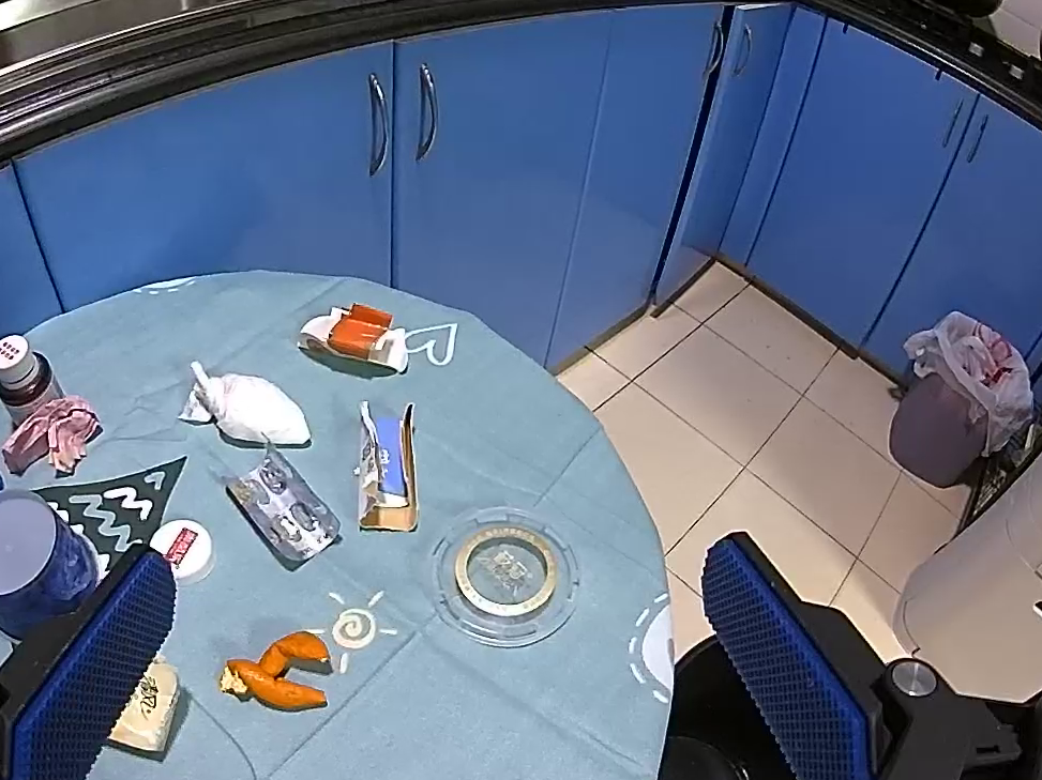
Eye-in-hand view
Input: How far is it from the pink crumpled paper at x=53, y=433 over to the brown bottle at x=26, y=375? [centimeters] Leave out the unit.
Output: 4.3
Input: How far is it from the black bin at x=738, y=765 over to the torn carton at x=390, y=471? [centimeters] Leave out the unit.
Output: 54.8
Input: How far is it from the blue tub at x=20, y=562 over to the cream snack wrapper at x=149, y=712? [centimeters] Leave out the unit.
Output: 10.6
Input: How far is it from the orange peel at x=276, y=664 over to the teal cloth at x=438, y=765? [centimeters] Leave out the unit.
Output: 9.7
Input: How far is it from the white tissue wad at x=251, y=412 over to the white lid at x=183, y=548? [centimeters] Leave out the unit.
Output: 10.0
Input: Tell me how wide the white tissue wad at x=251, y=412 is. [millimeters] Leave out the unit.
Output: 46
